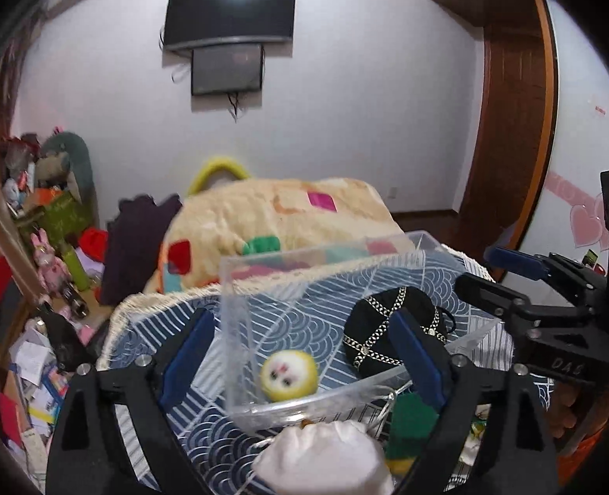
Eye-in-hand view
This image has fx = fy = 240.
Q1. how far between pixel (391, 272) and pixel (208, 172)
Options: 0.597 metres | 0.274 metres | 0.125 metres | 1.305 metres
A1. 1.305 metres

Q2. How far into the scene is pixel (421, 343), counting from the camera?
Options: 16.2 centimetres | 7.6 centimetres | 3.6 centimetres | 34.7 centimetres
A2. 7.6 centimetres

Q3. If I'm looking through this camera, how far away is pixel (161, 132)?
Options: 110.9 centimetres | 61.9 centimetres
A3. 110.9 centimetres

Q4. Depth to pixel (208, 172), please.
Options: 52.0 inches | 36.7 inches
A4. 52.0 inches

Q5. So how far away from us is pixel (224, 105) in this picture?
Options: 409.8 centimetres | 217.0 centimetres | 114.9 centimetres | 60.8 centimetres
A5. 114.9 centimetres

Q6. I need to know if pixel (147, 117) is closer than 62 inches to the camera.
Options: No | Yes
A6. Yes

